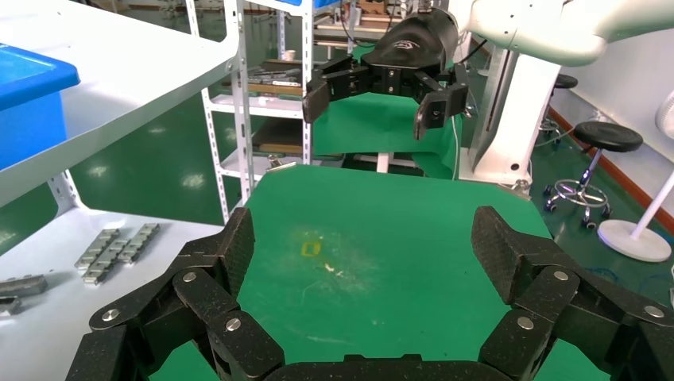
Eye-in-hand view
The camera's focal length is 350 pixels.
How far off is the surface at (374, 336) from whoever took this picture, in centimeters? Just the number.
46.1
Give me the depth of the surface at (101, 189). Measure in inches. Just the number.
84.8
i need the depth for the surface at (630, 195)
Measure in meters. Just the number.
2.394
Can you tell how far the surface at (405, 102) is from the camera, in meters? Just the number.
1.364
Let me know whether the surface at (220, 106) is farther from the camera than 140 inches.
no
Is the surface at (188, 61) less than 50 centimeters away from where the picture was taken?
no
